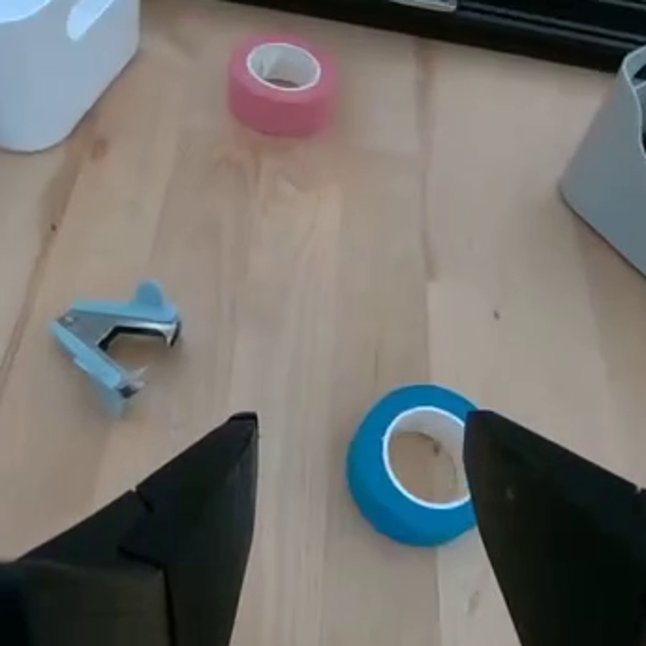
The hand-frame displacement from the fingertips to the blue tape roll near (x=417, y=459) is 0.041 m right, 0.091 m down and 0.136 m forward.
